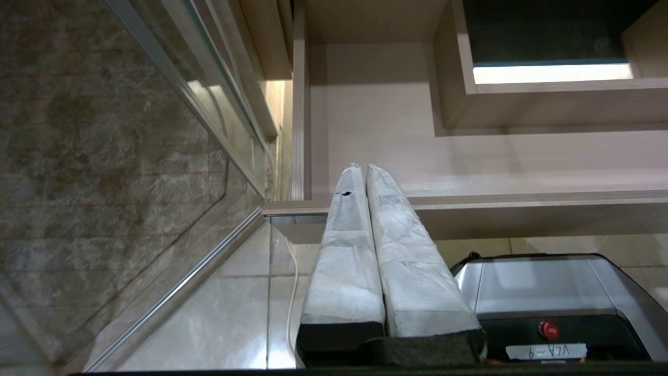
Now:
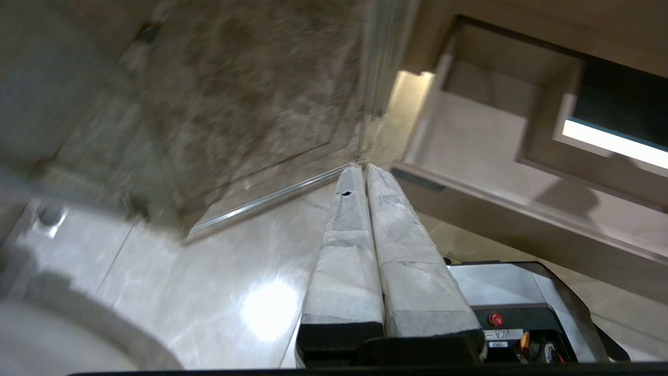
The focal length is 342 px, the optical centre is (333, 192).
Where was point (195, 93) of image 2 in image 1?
[38, 198]
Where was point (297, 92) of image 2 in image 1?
[167, 150]
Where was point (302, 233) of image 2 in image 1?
[230, 317]
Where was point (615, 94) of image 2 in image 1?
[513, 21]
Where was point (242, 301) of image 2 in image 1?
out of view
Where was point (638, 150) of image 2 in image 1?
[563, 72]
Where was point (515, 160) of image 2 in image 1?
[437, 134]
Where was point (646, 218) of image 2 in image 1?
[605, 143]
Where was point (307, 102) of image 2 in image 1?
[183, 157]
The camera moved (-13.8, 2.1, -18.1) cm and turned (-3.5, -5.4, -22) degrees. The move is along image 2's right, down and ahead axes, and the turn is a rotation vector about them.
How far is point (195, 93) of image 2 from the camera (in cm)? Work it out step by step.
In image 1: (38, 198)
Lens distortion: small
With the camera's turn undone = (38, 198) rotated by (3.5, 5.4, 22) degrees = (108, 79)
Disparity in x = 108 − 195 = -87 px
Pixels from centre = 108 − 333 = -225 px
Depth = (focal length × move right − pixels from centre × move ahead) / disparity = (342 × (-13.8) − (-225) × (-18.1)) / (-87) = (-4719.6 − 4072.5) / (-87) = -8792.1 / (-87) = 101.1 cm
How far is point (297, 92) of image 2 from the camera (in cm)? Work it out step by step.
In image 1: (167, 150)
Lens distortion: small
With the camera's turn undone = (167, 150) rotated by (3.5, 5.4, 22) degrees = (233, 79)
Disparity in x = 233 − 297 = -64 px
Pixels from centre = 233 − 333 = -100 px
Depth = (focal length × move right − pixels from centre × move ahead) / disparity = (342 × (-13.8) − (-100) × (-18.1)) / (-64) = (-4719.6 − 1810) / (-64) = -6529.6 / (-64) = 102.0 cm
